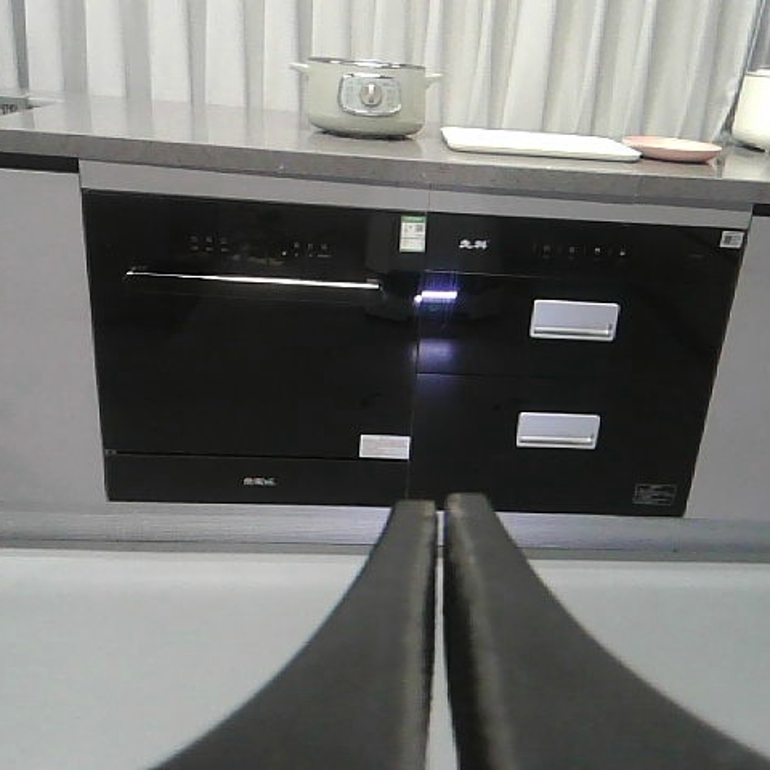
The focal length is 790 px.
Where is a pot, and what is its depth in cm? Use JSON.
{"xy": [358, 97], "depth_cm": 148.1}
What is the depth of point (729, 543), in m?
1.725
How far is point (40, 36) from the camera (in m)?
1.808
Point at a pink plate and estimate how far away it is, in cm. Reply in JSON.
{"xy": [650, 145], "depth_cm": 166.9}
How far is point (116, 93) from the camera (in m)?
1.886
